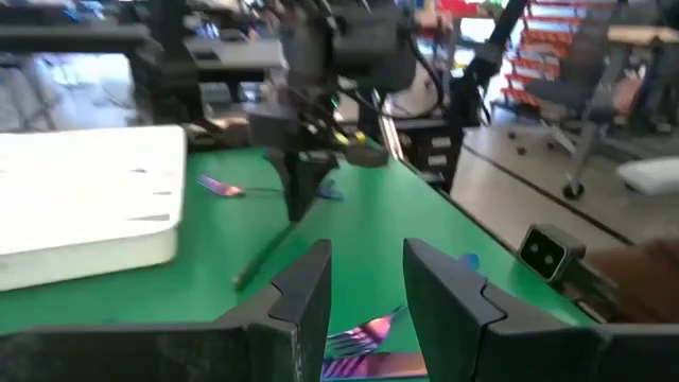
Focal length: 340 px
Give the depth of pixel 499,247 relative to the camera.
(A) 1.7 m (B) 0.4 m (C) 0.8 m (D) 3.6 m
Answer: B
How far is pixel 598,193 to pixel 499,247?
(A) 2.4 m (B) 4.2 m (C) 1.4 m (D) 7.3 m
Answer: A
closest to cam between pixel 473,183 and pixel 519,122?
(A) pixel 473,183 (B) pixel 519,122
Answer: A
